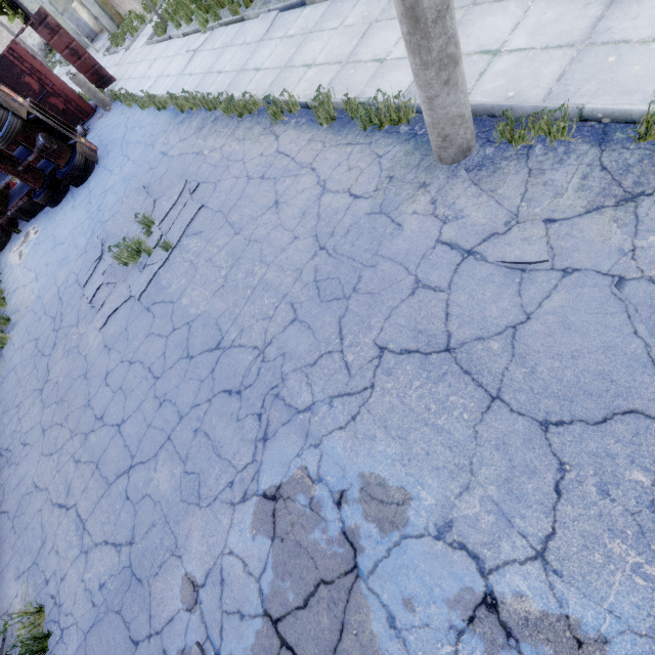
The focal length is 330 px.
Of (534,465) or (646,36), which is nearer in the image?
(534,465)

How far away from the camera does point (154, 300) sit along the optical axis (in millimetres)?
6324

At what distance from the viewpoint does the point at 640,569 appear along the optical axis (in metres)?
2.12

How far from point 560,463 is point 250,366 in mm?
3465

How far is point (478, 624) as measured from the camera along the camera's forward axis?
7.82 feet

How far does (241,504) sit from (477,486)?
2531 mm

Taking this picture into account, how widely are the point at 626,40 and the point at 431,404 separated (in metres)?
4.52

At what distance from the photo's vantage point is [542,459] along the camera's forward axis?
2566 mm

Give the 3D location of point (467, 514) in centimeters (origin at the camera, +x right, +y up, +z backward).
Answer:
(114, -152, -267)

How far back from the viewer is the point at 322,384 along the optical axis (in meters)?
3.79

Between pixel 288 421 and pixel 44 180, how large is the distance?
48.2 feet

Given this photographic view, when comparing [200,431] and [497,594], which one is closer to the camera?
[497,594]

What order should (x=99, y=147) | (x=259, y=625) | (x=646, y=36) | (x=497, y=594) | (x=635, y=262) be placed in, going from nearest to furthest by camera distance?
(x=497, y=594)
(x=635, y=262)
(x=259, y=625)
(x=646, y=36)
(x=99, y=147)

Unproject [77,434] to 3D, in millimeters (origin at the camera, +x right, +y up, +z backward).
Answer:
(-4468, -1910, -5848)

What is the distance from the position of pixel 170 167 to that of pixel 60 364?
541 cm

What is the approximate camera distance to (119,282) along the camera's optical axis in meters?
7.25

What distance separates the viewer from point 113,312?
6.90 m

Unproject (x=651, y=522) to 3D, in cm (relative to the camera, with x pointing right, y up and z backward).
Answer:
(214, -129, -217)

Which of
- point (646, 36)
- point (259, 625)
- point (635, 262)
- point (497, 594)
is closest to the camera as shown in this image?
point (497, 594)

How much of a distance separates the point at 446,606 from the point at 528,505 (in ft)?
3.28

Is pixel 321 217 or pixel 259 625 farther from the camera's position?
pixel 321 217

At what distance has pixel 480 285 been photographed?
3.33 m

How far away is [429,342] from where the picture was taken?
11.0 feet
